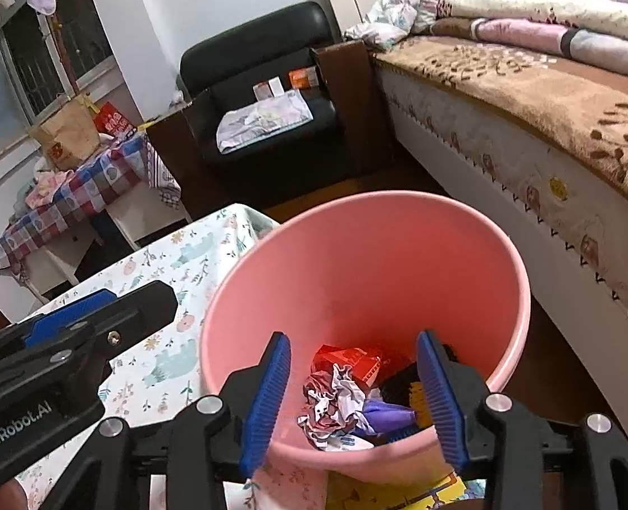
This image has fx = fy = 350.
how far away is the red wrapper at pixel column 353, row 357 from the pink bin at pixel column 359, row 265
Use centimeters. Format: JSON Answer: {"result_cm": 10.1}
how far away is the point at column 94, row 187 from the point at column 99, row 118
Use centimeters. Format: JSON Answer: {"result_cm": 66.9}
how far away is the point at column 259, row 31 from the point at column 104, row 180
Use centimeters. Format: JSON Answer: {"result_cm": 103.3}
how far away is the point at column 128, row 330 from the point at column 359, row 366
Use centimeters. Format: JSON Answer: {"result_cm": 27.1}
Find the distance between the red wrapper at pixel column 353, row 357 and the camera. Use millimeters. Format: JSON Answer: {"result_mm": 350}
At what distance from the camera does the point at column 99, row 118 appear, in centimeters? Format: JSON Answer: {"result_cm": 165.0}
